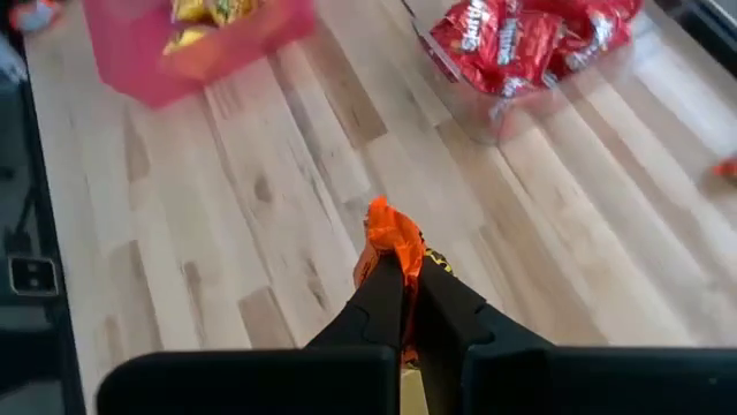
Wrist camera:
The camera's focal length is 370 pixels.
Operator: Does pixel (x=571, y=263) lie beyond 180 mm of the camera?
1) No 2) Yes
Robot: 2)
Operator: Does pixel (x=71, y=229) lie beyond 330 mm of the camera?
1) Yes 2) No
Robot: 1)
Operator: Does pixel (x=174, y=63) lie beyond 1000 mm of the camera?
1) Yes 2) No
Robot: 2)
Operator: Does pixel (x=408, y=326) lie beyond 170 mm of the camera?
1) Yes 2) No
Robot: 2)
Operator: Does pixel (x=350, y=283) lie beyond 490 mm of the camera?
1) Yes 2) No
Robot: 2)
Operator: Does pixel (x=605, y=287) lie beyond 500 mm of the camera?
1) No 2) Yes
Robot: 1)
